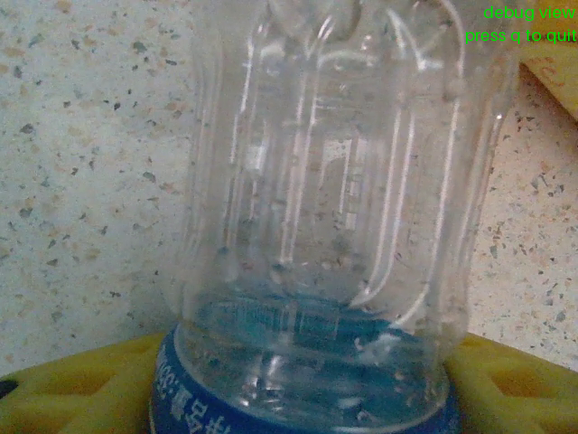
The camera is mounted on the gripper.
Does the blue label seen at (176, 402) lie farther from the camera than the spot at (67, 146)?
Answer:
No.
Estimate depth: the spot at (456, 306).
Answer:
That's 116 mm.
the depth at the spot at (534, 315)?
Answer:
The spot at (534, 315) sits about 121 mm away.
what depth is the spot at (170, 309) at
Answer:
105 mm.
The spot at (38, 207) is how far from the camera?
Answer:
About 100 mm.
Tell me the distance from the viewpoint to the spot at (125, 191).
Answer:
The spot at (125, 191) sits about 103 mm away.
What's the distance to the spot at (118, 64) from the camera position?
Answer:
Depth: 101 mm.
